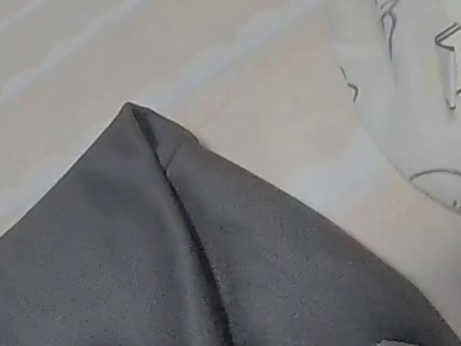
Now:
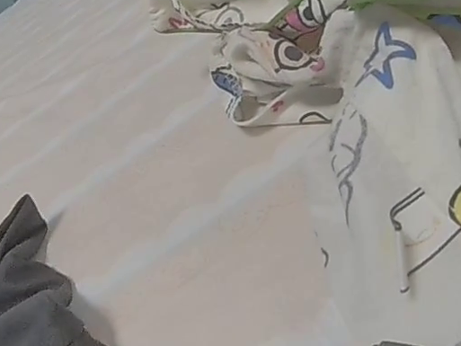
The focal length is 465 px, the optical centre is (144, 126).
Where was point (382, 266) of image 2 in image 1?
[426, 89]
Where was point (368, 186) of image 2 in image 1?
[412, 17]
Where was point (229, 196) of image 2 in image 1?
[246, 38]
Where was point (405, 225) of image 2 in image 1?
[455, 48]
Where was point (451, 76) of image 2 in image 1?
out of view
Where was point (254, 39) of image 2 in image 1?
out of view
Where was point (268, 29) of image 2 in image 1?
out of view
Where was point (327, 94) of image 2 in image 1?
out of view
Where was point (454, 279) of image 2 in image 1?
out of view
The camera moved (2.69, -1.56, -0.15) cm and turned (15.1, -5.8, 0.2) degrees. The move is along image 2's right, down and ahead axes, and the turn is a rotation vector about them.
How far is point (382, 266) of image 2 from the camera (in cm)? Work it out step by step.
In image 1: (426, 89)
Lens distortion: too large to triangulate
Estimated depth: about 10.7 cm
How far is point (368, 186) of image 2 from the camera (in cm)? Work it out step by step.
In image 1: (412, 17)
Lens distortion: too large to triangulate
Estimated depth: about 11.5 cm
